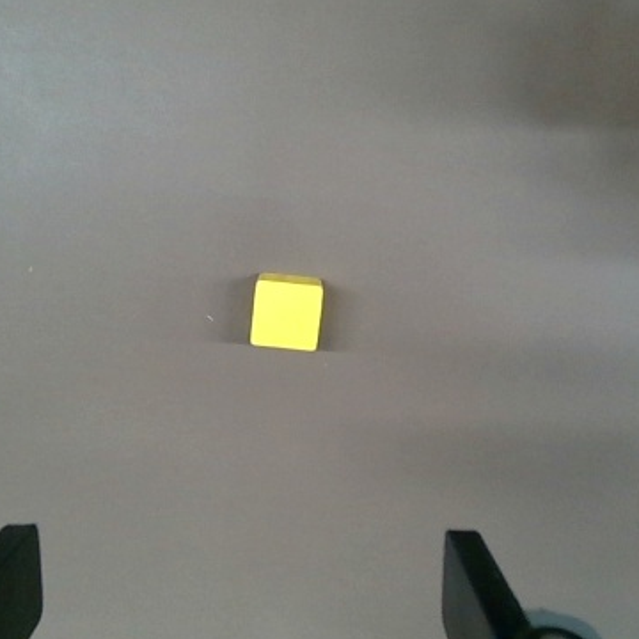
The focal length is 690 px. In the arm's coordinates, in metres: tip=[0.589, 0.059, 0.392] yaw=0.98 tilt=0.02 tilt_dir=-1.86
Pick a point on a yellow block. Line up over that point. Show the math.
Yellow block: pixel (286, 302)
Where the gripper would land: (285, 321)
Error right in the picture ≈ 0.001 m
Error up in the picture ≈ 0.014 m
Picture right, in the arm's axes = (cos(yaw), sin(yaw)) = (cos(0.98), sin(0.98)) = (0.557, 0.830)
Picture up, in the arm's axes = (-sin(yaw), cos(yaw)) = (-0.830, 0.557)
Move = error right × picture right + error up × picture up = 0.001 × (0.557, 0.830) + 0.014 × (-0.830, 0.557) = (-0.011, 0.009) m
New position = tip + move = (0.589, 0.059) + (-0.011, 0.009) = (0.578, 0.068) m
Length of the move = √((-0.011)² + 0.009²) = 0.014 m
Lined up before the move (within 0.02 m)? 0.014 < 0.02, so yes
